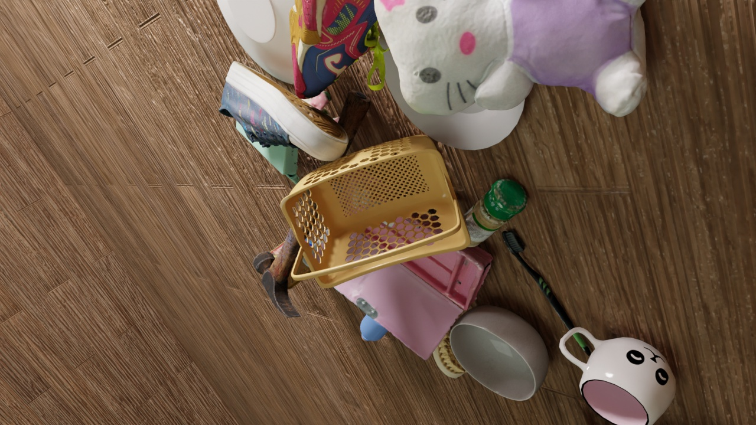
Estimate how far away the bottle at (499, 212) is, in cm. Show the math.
Endpoints: (467, 230), (522, 186)
Real size ≈ 8.0 cm
Size in the image = √((522 − 467)² + (230 − 186)²) = 70 px
Focal length ≈ 540 px
Depth = focal length × real size ÷ size in the image = 540 × 8.0 ÷ 70 = 61.7 cm
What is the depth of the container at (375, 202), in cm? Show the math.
Endpoints: (290, 274), (465, 222)
Real size ≈ 20.2 cm
Size in the image = √((465 − 290)² + (274 − 222)²) = 183 px
Depth = focal length × real size ÷ size in the image = 540 × 20.2 ÷ 183 = 59.6 cm
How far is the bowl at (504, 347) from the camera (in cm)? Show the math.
Endpoints: (458, 319), (543, 381)
Real size ≈ 14.1 cm
Size in the image = √((543 − 458)² + (381 − 319)²) = 105 px
Depth = focal length × real size ÷ size in the image = 540 × 14.1 ÷ 105 = 72.5 cm
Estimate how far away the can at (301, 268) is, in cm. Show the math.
Endpoints: (281, 242), (301, 281)
Real size ≈ 7.9 cm
Size in the image = √((301 − 281)² + (281 − 242)²) = 44 px
Depth = focal length × real size ÷ size in the image = 540 × 7.9 ÷ 44 = 97.0 cm
